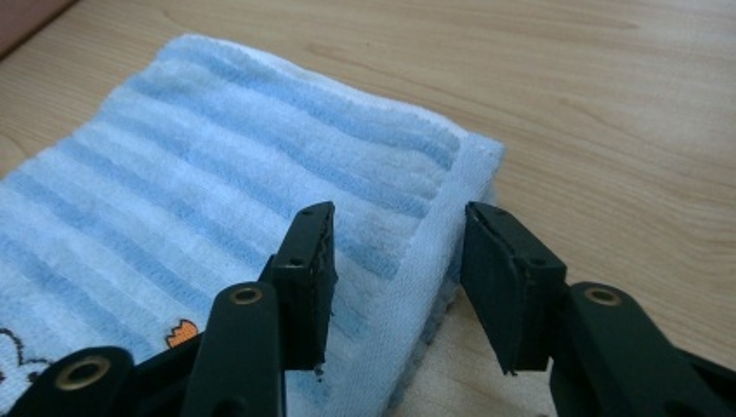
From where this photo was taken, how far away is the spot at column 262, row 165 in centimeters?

About 12.7 centimetres from the camera.

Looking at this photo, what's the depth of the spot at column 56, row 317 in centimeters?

Its depth is about 8.8 centimetres.

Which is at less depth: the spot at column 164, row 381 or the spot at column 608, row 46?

Closer: the spot at column 164, row 381

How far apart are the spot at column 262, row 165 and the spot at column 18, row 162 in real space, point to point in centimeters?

Somewhere around 11.6 centimetres.

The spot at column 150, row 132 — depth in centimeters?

The camera is 13.6 centimetres from the spot at column 150, row 132.

